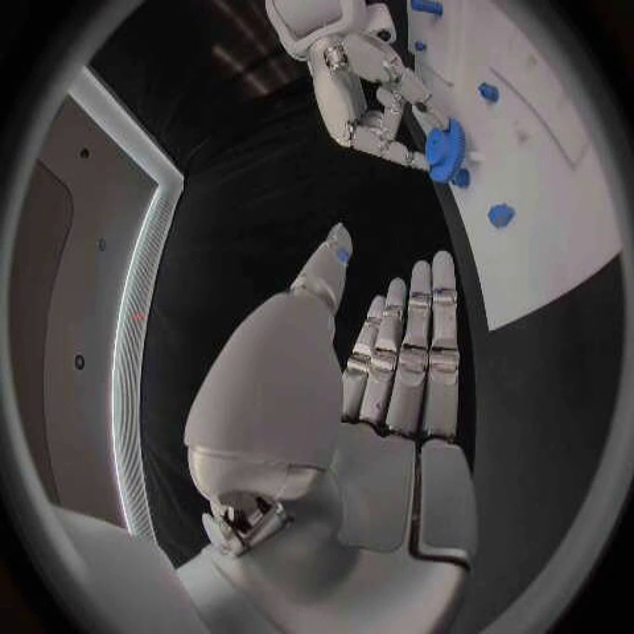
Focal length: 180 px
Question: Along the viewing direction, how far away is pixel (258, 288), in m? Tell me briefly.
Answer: Measured from the camera, pixel (258, 288) is 0.724m away.

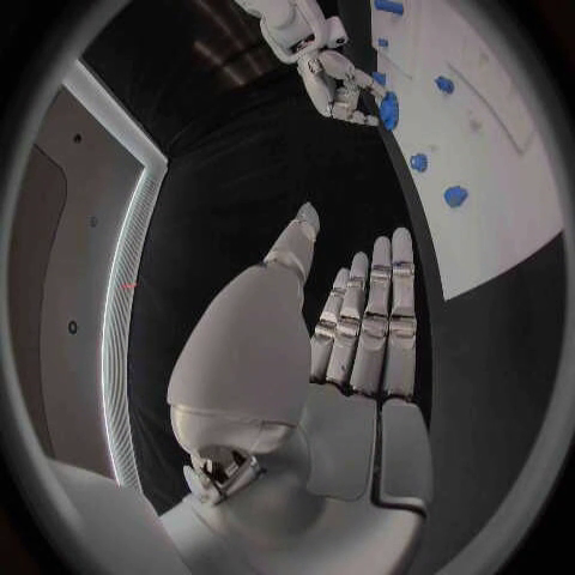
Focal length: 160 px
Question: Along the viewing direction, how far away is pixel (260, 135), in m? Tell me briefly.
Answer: Measured from the camera, pixel (260, 135) is 0.897m away.

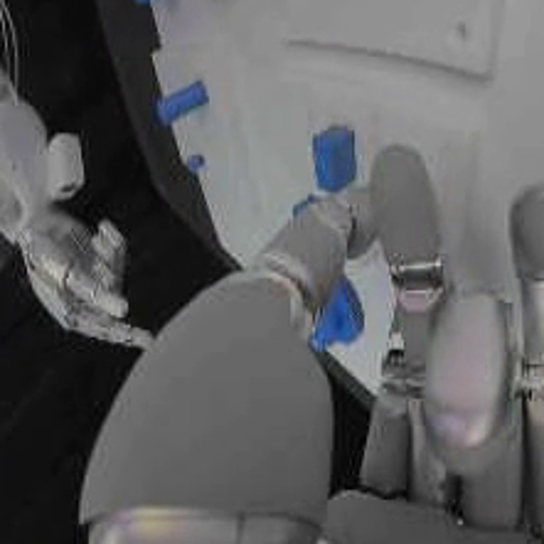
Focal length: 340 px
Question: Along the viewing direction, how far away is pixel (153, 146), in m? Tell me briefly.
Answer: Measured from the camera, pixel (153, 146) is 0.453m away.

